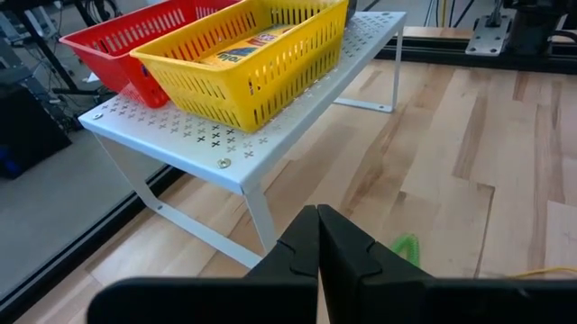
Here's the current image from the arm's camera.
**Question:** camera to the spot at (141, 260) distance pls
[mm] Use a full sentence.
**Answer:** The spot at (141, 260) lies at roughly 313 mm from the camera.

**Question:** Please estimate how far the spot at (114, 136) lies from the spot at (103, 248). [mm] Use a full sentence.
**Answer:** The distance from the spot at (114, 136) to the spot at (103, 248) is 157 mm.

**Question:** Tell me which of the spot at (441, 258) and the spot at (72, 151) sits nearer to the lens. Use a full sentence.
**Answer:** Measured from the camera, the closer of the spot at (441, 258) and the spot at (72, 151) is the spot at (441, 258).

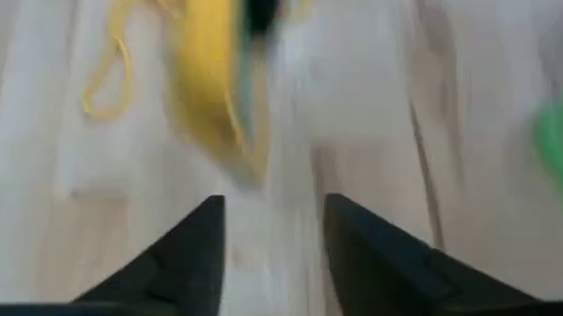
**Question:** camera to the spot at (221, 257) distance pls
[mm] Use a full sentence.
**Answer:** The spot at (221, 257) lies at roughly 88 mm from the camera.

**Question:** Please estimate how far the spot at (257, 114) lies from the spot at (68, 11). [mm] Use a full sentence.
**Answer:** The distance from the spot at (257, 114) to the spot at (68, 11) is 144 mm.

**Question:** Tell me which of the spot at (68, 11) and the spot at (493, 243) sits nearer to the lens. Use a full sentence.
**Answer:** Measured from the camera, the closer of the spot at (68, 11) and the spot at (493, 243) is the spot at (493, 243).

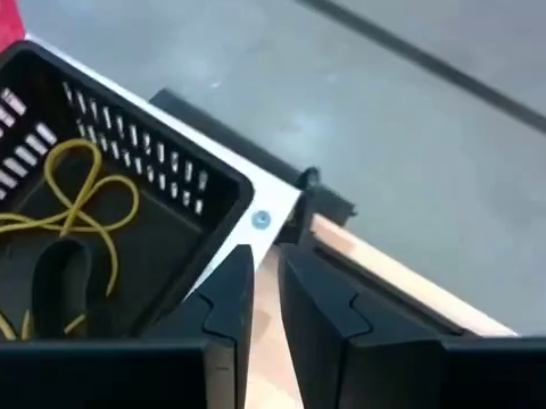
**Question:** camera to the spot at (537, 205) distance pls
[mm] Use a full sentence.
**Answer:** The spot at (537, 205) lies at roughly 1362 mm from the camera.

**Question:** Please estimate how far the spot at (454, 160) lies from the spot at (537, 205). [mm] Use a full sentence.
**Answer:** The distance from the spot at (454, 160) to the spot at (537, 205) is 318 mm.

**Question:** Tell me which of the spot at (327, 31) and the spot at (274, 206) sits nearer to the lens. Use a full sentence.
**Answer:** Measured from the camera, the closer of the spot at (327, 31) and the spot at (274, 206) is the spot at (274, 206).

